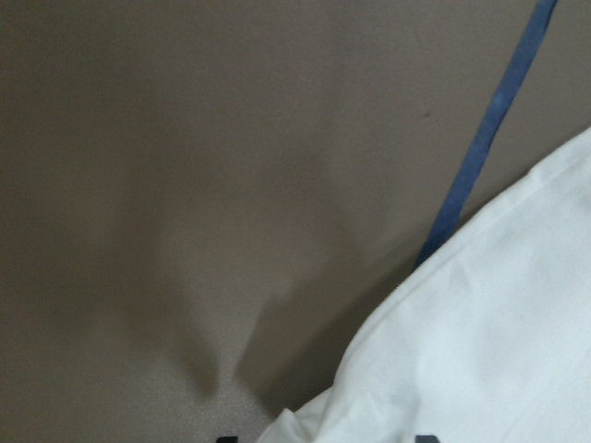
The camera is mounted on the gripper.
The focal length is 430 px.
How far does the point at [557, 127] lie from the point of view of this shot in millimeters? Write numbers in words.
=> One hundred eighty-one millimetres.
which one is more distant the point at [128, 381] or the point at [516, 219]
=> The point at [516, 219].
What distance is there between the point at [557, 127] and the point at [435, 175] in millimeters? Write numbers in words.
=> Sixty-one millimetres.
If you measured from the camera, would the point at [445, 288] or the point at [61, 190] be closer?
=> The point at [61, 190].
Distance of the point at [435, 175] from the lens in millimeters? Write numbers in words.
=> One hundred sixty-nine millimetres.
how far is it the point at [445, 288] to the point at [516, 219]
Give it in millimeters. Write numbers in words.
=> Forty-four millimetres.
